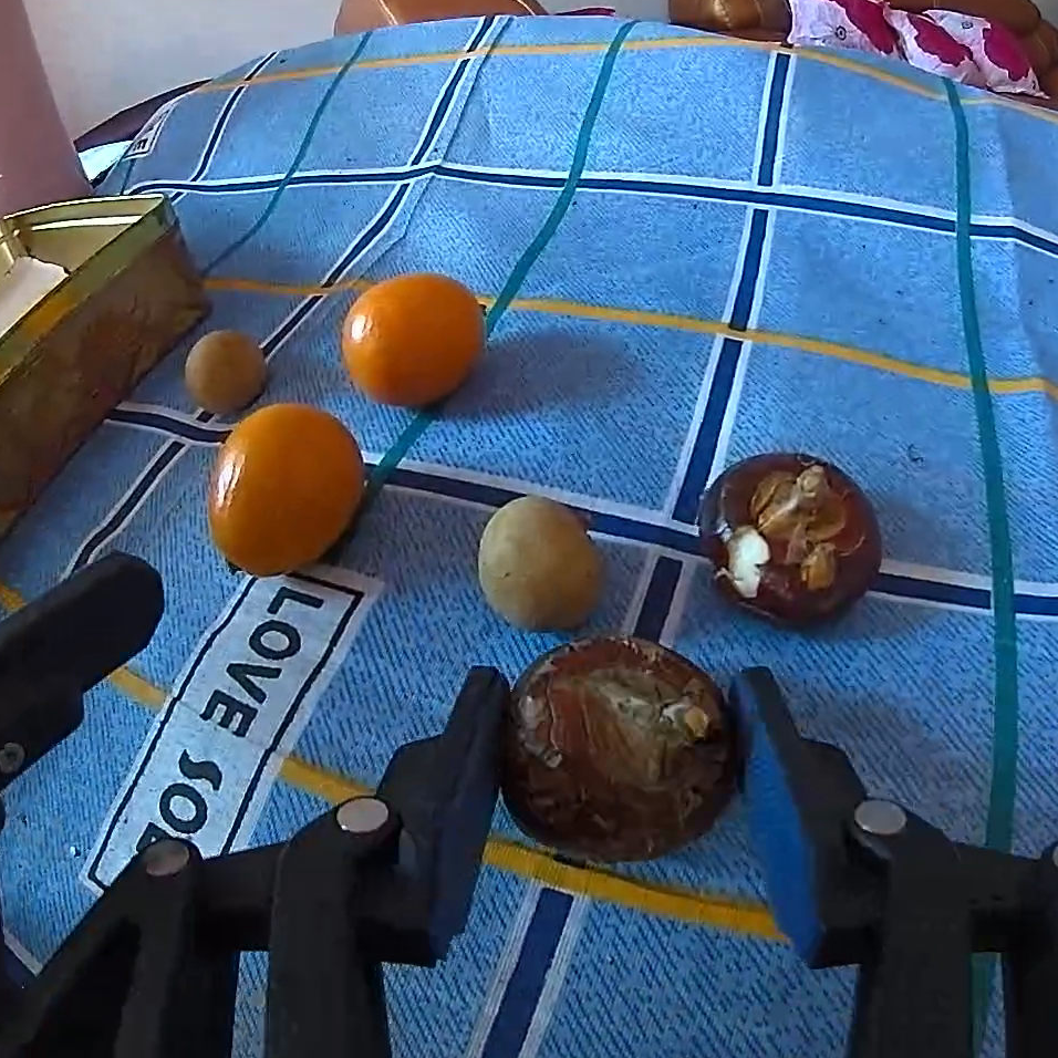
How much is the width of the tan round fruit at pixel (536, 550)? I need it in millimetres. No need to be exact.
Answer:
24 mm
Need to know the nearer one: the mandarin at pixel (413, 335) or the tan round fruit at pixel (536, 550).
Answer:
the tan round fruit
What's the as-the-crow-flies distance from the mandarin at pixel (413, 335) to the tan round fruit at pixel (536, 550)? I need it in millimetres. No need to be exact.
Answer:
76 mm
